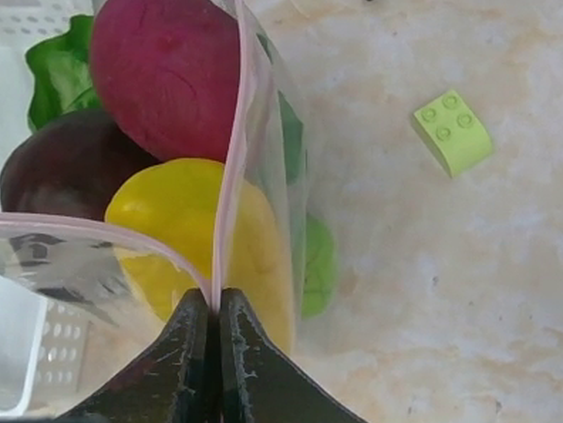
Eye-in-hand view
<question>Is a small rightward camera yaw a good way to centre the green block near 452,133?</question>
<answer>Yes.</answer>
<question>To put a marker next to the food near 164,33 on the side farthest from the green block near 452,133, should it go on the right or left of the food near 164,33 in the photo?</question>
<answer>Left.</answer>
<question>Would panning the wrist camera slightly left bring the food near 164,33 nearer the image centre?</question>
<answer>Yes.</answer>
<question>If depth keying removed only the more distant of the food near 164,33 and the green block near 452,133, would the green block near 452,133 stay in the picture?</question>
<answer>No.</answer>
